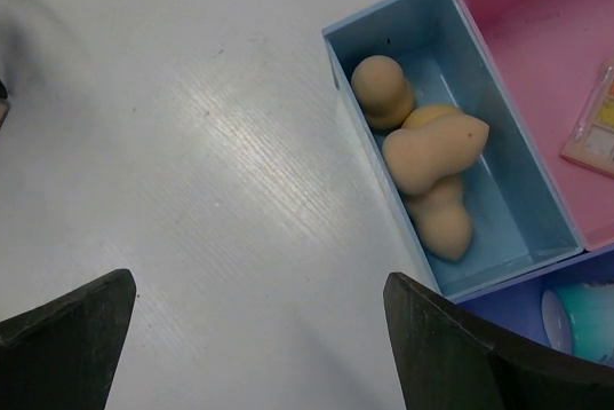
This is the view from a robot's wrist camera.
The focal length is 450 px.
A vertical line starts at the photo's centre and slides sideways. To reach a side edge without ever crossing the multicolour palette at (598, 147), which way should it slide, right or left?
left
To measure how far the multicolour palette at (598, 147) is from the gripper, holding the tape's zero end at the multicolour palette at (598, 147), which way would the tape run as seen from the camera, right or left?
left
